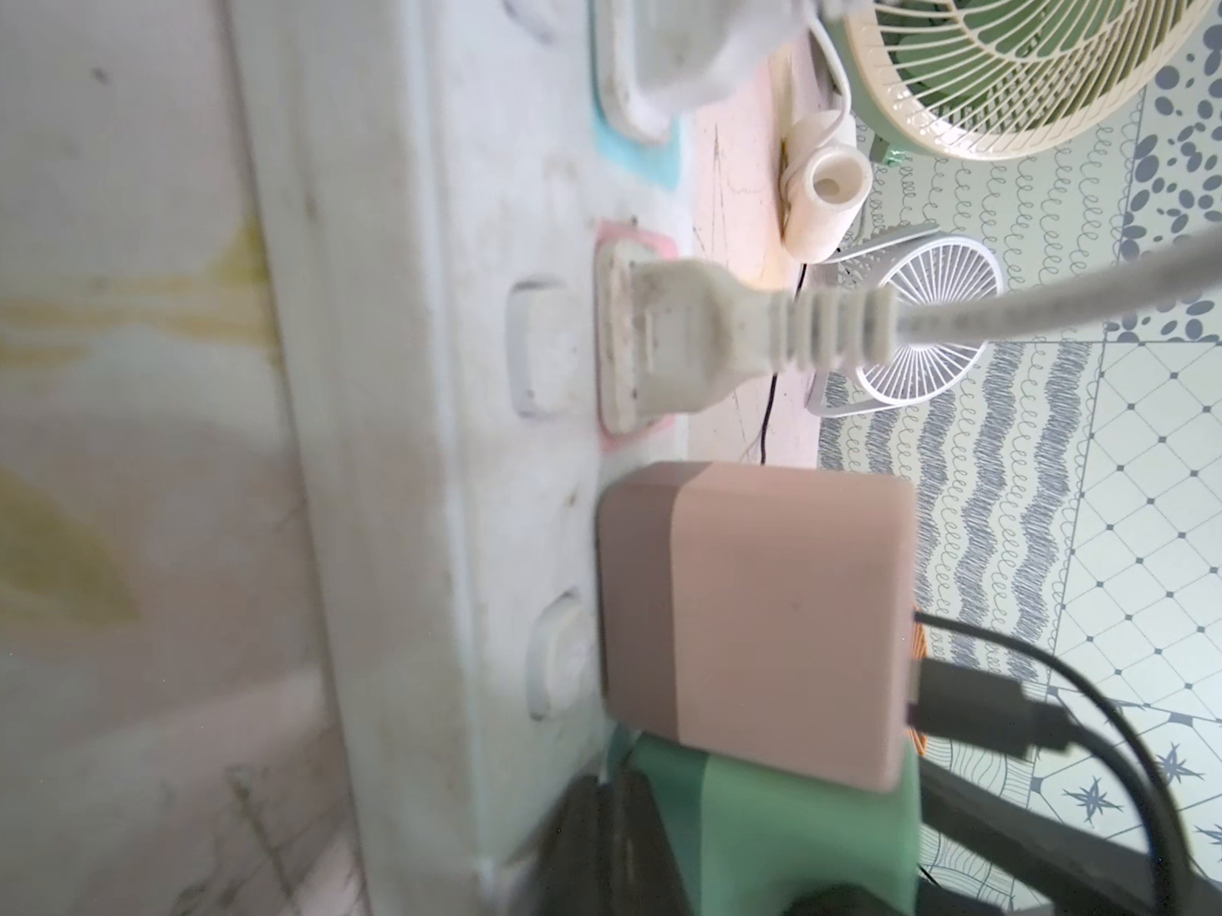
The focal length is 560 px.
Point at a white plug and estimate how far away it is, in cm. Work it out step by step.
Position in the image: (696, 332)
Endpoints: (598, 338), (895, 323)
Size in the image = √((895 − 598)² + (338 − 323)²) = 297 px
Physical size ≈ 4.4 cm
Distance = focal length × physical size / size in the image = 560 × 4.4 / 297 = 8.3 cm
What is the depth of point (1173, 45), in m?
0.339
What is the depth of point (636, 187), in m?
0.091
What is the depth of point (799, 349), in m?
0.088
